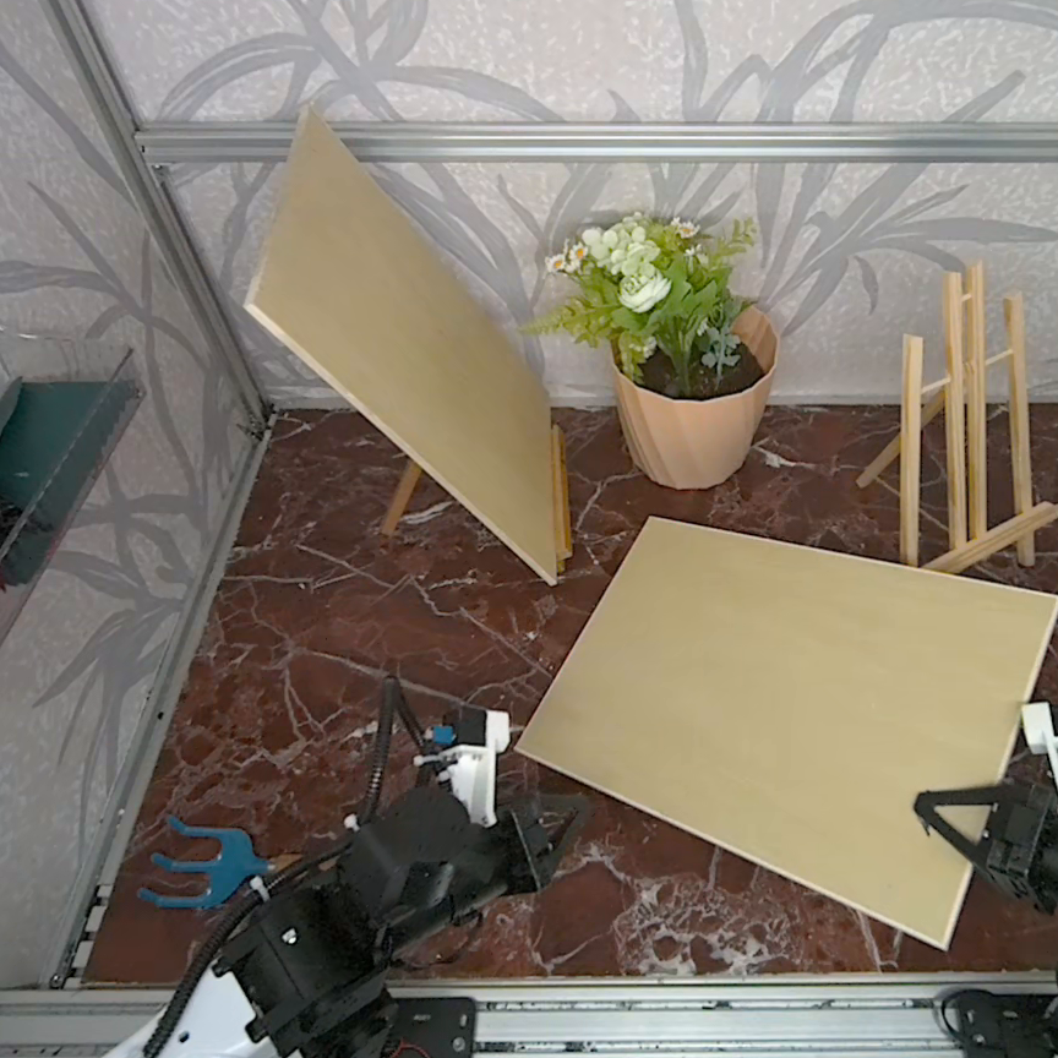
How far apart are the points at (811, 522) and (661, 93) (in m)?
0.52
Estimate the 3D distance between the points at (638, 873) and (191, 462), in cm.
73.9
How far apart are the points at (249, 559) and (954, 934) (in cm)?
85.1
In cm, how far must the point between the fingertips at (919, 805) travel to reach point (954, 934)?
9.3
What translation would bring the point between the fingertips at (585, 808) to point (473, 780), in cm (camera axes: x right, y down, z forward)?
-8.5, -4.3, -5.8
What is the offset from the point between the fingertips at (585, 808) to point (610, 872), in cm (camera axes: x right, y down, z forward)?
1.8, 8.7, 7.5
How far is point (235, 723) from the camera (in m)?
0.94
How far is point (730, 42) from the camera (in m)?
0.90
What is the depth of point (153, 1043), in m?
0.53
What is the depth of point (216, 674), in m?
0.98
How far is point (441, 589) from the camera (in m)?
1.05
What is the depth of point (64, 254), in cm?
88.6
